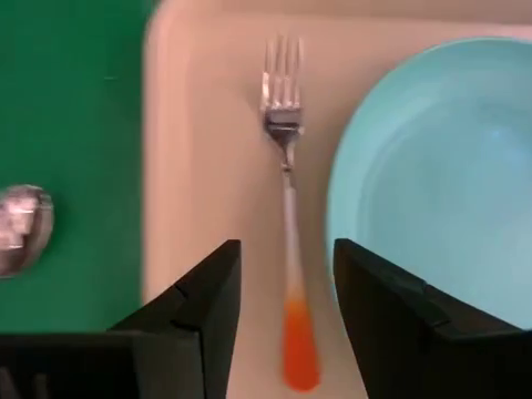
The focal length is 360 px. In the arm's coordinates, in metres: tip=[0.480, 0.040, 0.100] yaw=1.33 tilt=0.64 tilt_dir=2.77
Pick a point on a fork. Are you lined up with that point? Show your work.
Fork: at (286, 190)
Spot straight below the gripper: (265, 275)
Offset right in the picture ≈ 0.013 m
Offset up in the picture ≈ 0.048 m
Picture right, in the arm's axes = (cos(yaw), sin(yaw)) = (cos(1.33), sin(1.33)) = (0.238, 0.971)
Picture up, in the arm's axes = (-sin(yaw), cos(yaw)) = (-0.971, 0.238)
Move = offset right × picture right + offset up × picture up = 0.013 × (0.238, 0.971) + 0.048 × (-0.971, 0.238) = (-0.044, 0.024) m
Goal = tip + move = (0.480, 0.040) + (-0.044, 0.024) = (0.436, 0.064) m
Distance to move = √((-0.044)² + 0.024²) = 0.050 m
Lined up (within 0.02 m)? 0.050 ≥ 0.02, so no
